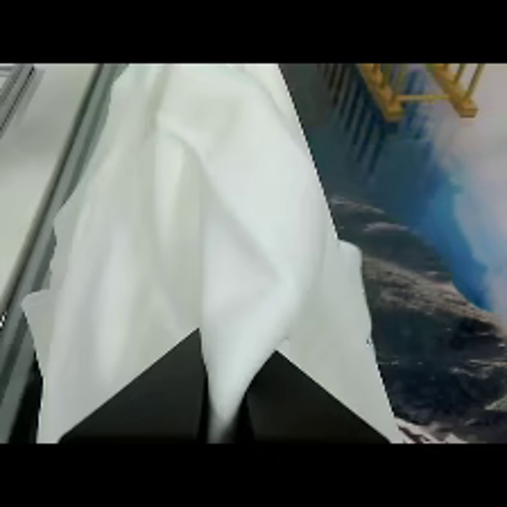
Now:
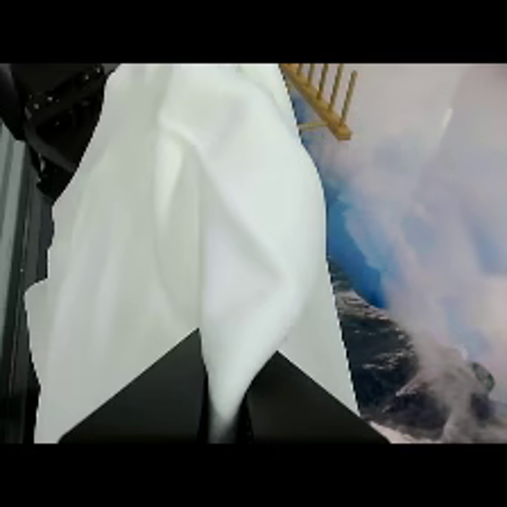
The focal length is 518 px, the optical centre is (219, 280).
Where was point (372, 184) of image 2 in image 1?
[493, 169]
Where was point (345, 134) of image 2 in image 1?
[469, 110]
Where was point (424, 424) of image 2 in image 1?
out of view
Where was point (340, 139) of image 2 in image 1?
[463, 115]
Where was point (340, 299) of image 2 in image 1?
[434, 292]
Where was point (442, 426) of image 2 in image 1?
out of view
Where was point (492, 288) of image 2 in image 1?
out of view
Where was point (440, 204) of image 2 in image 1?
out of view
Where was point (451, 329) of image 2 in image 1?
out of view
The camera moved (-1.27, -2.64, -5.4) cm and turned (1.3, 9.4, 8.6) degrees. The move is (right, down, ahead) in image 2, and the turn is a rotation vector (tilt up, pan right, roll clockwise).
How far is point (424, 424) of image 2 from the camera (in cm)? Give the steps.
In image 1: out of view, so can't triangulate
Estimated depth ~ 51.2 cm
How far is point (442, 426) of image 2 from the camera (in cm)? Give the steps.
In image 1: out of view, so can't triangulate
Estimated depth ~ 51.1 cm
